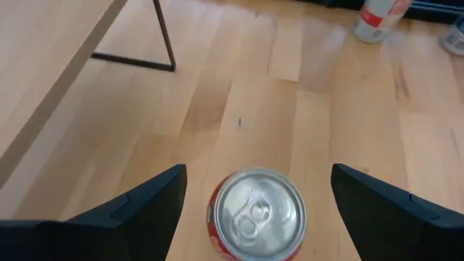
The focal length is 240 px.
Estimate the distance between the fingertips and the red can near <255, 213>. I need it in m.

Something like 0.04 meters.

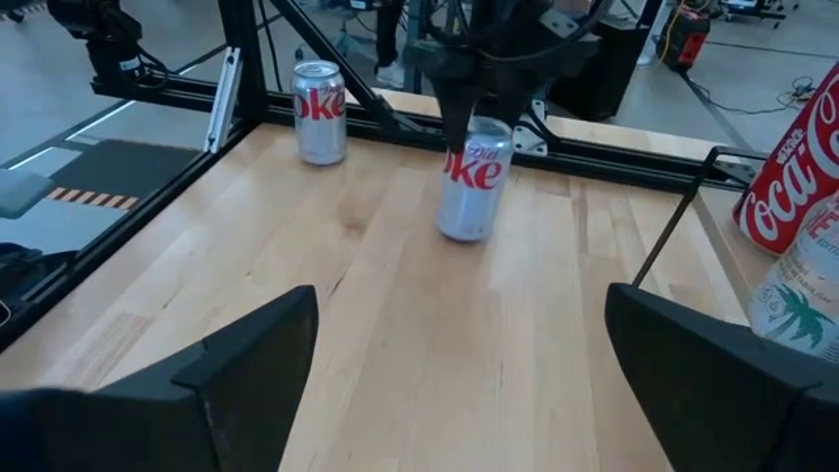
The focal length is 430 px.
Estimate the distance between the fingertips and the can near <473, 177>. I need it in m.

Something like 0.32 meters.

